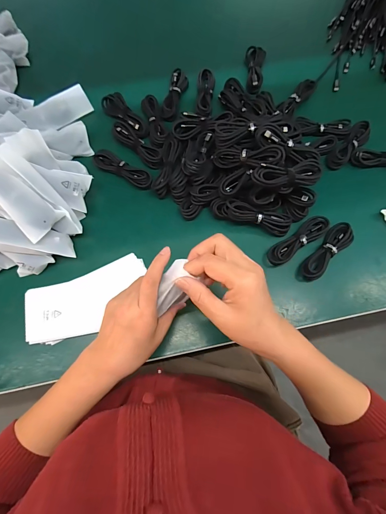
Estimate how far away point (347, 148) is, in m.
0.47
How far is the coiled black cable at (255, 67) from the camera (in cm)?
53.5
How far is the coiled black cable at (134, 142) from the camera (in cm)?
47.9
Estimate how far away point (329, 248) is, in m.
0.41
